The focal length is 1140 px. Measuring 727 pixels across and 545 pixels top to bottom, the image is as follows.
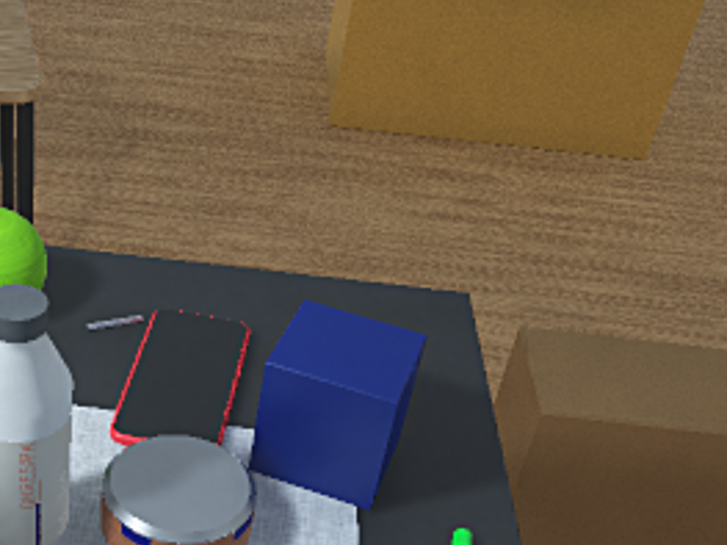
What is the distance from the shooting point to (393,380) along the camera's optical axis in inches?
25.28

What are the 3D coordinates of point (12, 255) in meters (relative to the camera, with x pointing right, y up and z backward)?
(-0.226, 0.013, -0.722)

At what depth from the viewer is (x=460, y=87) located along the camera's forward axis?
9.355ft

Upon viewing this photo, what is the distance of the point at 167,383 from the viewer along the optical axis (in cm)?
72.1

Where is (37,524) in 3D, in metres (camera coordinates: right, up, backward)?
(-0.166, -0.128, -0.562)

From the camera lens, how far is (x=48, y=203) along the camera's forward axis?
2.37 meters

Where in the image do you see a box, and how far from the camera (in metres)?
(335, 402), 0.636 metres

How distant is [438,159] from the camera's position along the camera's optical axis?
282.7 cm

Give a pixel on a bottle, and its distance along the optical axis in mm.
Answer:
[17,435], 526 mm

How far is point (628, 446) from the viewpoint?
150.3 centimetres

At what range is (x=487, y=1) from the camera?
9.012 ft

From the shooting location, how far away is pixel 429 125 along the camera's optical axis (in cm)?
289.9
